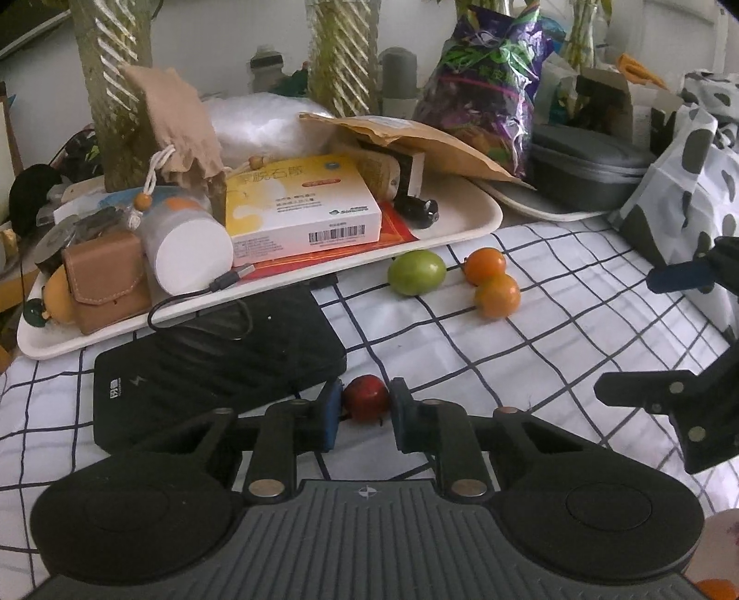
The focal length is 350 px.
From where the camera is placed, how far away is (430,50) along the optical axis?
73.2cm

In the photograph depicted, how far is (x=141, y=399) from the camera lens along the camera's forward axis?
0.477 ft

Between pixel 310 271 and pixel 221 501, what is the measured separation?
0.553 feet

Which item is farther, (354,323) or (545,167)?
(545,167)

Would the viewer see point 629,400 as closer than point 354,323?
Yes

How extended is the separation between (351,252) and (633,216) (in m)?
0.300

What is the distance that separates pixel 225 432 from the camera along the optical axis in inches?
3.27

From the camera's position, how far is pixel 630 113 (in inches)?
13.03

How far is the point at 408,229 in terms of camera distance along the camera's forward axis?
10.68 inches

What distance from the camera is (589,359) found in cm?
18.5

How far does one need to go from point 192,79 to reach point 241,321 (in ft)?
2.428

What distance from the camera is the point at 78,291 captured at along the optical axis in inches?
5.87

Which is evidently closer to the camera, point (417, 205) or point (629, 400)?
point (629, 400)

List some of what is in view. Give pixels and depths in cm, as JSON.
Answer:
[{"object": "green fruit", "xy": [416, 273], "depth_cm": 21.0}, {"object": "small red fruit", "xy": [366, 397], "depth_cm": 14.8}, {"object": "checked tablecloth", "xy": [578, 333], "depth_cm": 20.1}, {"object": "black power bank", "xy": [217, 369], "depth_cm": 16.5}, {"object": "cluttered white tray", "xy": [485, 222], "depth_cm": 26.9}]

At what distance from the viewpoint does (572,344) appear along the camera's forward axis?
0.194 m

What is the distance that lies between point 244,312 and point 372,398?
0.308ft

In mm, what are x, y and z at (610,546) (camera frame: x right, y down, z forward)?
(41, 40, 36)

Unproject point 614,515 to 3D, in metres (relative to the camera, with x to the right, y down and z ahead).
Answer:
(0.046, 0.039, 0.042)
